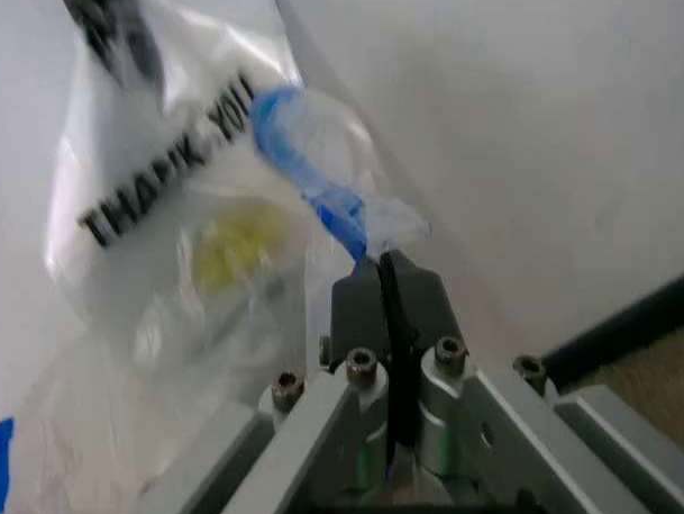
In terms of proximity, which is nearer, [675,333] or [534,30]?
[534,30]

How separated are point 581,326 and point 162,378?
1.621 ft

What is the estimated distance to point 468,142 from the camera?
14.66 inches

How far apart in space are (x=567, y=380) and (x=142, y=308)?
50.6 centimetres

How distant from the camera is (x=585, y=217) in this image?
1.286ft

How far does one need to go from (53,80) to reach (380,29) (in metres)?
0.338

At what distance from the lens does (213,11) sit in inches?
11.00

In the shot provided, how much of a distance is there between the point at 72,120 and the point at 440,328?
0.387 meters

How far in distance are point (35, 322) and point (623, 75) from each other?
72.1cm

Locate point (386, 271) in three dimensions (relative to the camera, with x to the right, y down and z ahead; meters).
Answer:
(0.015, 0.004, 0.122)

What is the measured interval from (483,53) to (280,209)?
8.85 inches

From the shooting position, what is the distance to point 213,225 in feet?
1.268

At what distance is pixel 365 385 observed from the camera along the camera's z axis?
0.083 metres

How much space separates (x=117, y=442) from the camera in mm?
551

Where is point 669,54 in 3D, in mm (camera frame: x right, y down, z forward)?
(304, -140, 337)

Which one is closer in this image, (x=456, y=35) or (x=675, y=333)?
(x=456, y=35)

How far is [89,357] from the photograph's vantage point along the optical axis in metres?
0.496

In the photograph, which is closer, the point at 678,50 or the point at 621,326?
the point at 678,50

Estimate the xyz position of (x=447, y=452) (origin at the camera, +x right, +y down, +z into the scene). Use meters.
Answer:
(0.025, 0.035, 0.087)

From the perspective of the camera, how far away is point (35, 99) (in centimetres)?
38.1

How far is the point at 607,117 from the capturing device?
1.172ft
